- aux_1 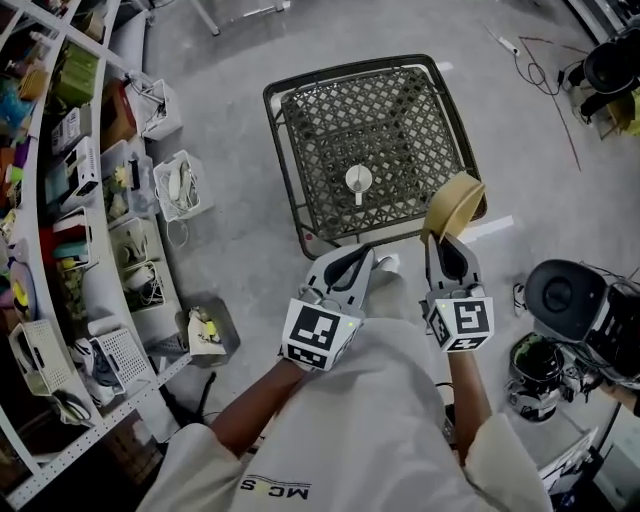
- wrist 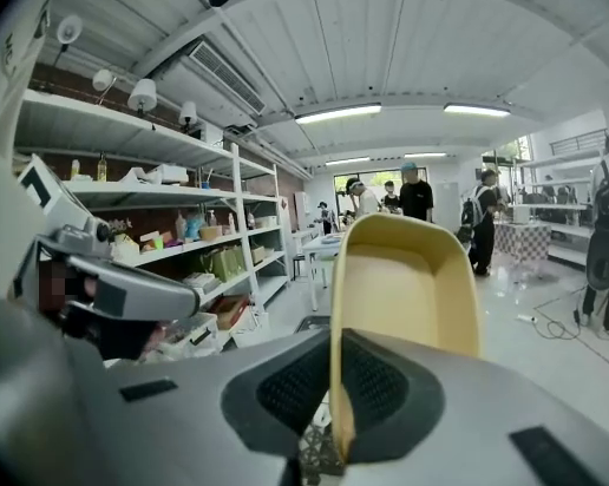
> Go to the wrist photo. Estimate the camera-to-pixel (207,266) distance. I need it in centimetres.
It's about 168 cm away.
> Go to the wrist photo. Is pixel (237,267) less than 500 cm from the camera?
Yes.
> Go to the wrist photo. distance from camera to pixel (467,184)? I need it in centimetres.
It's roughly 437 cm from the lens.
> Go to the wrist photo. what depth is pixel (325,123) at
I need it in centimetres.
Looks like 321 cm.
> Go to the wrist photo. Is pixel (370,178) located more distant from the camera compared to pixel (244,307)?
Yes.
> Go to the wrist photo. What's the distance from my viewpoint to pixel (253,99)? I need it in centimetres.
Depth: 201 cm.
